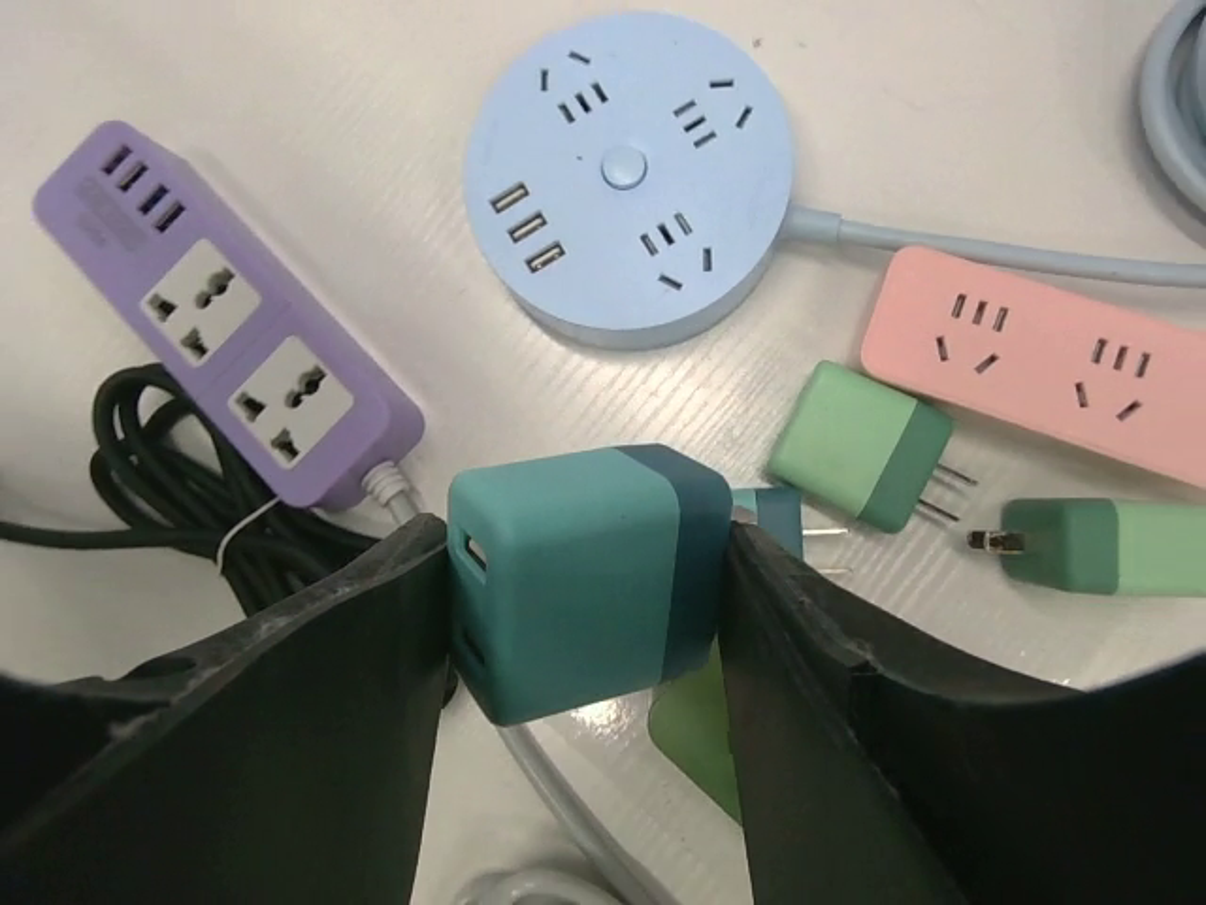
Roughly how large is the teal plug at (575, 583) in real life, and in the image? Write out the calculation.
Actual size ≈ 4.5 cm
Opposite edges: (457, 603), (723, 559)
Size in the image = √((723 - 457)² + (603 - 559)²) = 270 px
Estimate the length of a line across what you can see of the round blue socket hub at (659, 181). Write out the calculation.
Actual size ≈ 10.4 cm
Opposite edges: (466, 181), (790, 181)
Size in the image = 790 - 466 = 324 px
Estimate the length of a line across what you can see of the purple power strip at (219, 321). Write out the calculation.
Actual size ≈ 5.2 cm
Opposite edges: (169, 370), (280, 264)
Size in the image = √((280 - 169)² + (370 - 264)²) = 153 px
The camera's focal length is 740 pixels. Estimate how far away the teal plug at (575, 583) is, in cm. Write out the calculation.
Distance = focal length × actual size / size in the image = 740 × 4.5 / 270 = 12.3 cm
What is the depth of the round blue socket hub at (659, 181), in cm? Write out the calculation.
Distance = focal length × actual size / size in the image = 740 × 10.4 / 324 = 23.8 cm
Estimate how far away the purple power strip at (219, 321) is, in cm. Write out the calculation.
Distance = focal length × actual size / size in the image = 740 × 5.2 / 153 = 25.2 cm
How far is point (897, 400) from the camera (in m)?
0.22
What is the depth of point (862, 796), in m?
0.07
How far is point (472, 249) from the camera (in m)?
0.27
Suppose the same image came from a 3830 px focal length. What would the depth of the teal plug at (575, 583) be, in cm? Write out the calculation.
Distance = focal length × actual size / size in the image = 3830 × 4.5 / 270 = 63.8 cm
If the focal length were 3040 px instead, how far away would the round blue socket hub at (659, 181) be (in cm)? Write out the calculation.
Distance = focal length × actual size / size in the image = 3040 × 10.4 / 324 = 97.6 cm
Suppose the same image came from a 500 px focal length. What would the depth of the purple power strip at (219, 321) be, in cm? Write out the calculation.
Distance = focal length × actual size / size in the image = 500 × 5.2 / 153 = 17.0 cm
